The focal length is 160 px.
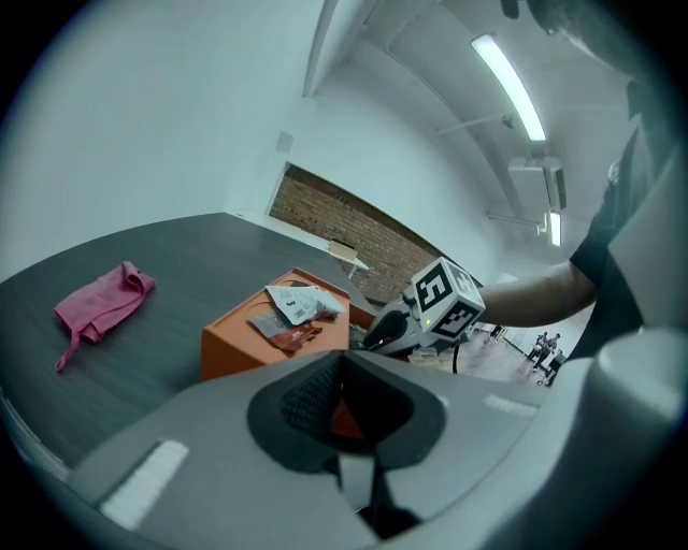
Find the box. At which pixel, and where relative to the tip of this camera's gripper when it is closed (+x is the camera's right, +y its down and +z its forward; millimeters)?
(248, 345), offset (-90, 12, 19)

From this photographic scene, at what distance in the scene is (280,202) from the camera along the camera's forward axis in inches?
68.25

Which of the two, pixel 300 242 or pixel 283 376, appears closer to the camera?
pixel 283 376

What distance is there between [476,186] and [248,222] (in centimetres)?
354.0

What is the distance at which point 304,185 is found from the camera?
5.685 ft

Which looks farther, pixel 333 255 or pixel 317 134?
pixel 317 134

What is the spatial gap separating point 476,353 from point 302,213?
421.7cm

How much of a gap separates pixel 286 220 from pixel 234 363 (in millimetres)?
1939

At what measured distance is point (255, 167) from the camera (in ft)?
3.506

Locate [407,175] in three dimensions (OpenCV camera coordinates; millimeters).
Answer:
(893, -1289, 1873)

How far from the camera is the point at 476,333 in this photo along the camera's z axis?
159.03 inches

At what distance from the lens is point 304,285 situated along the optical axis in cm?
30.5

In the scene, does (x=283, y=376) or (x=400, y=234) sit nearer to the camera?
(x=283, y=376)

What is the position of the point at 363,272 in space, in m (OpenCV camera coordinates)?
(0.352, -0.012, 2.401)

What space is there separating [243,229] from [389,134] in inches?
80.22

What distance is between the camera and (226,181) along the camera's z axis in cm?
73.9

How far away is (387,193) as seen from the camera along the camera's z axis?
190.6cm

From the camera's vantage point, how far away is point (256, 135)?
2.587 ft
